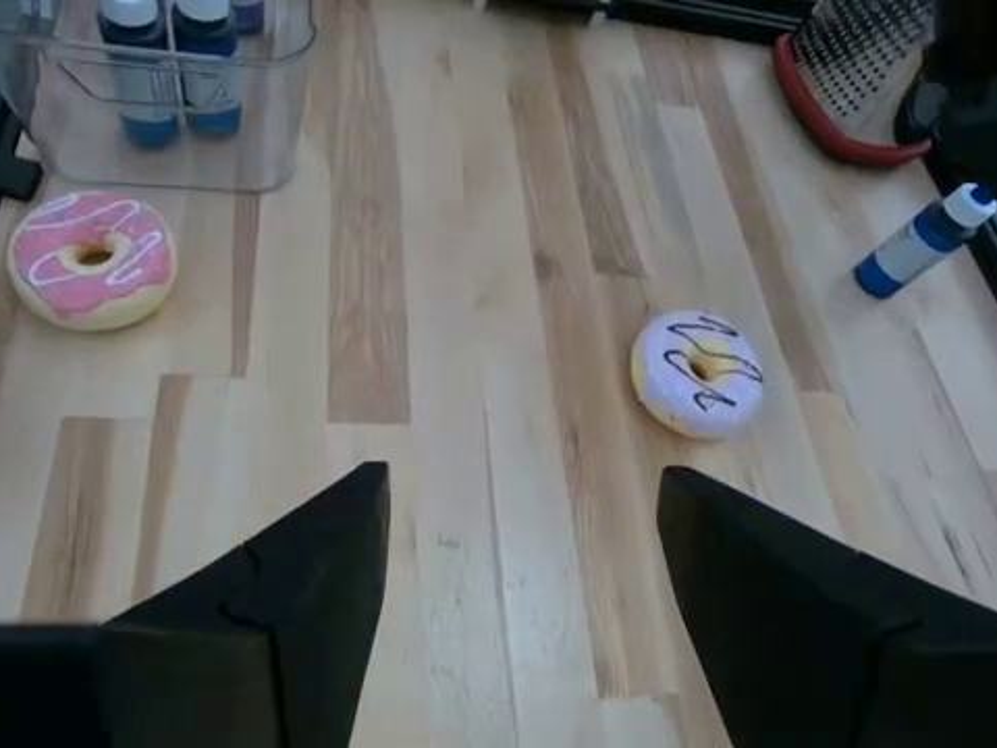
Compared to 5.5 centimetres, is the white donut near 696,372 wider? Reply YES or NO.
YES.

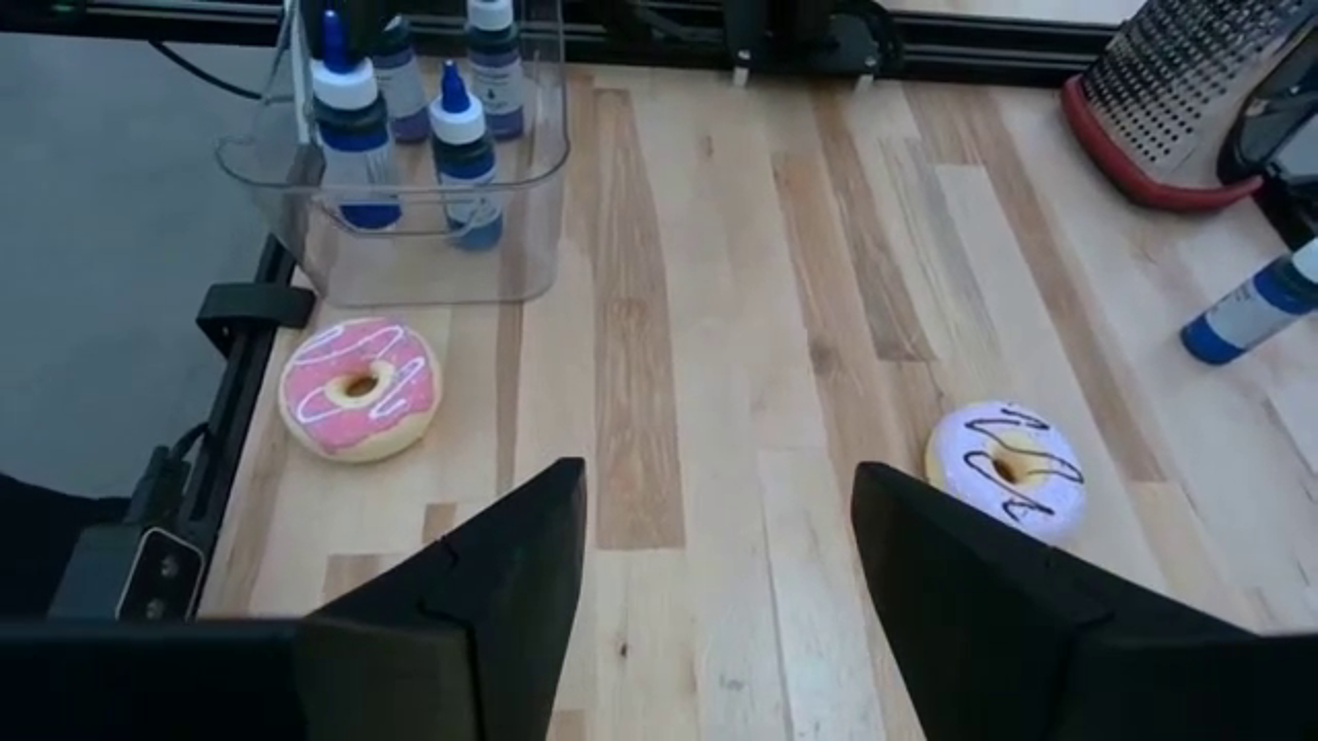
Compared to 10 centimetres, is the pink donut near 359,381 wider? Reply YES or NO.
NO.

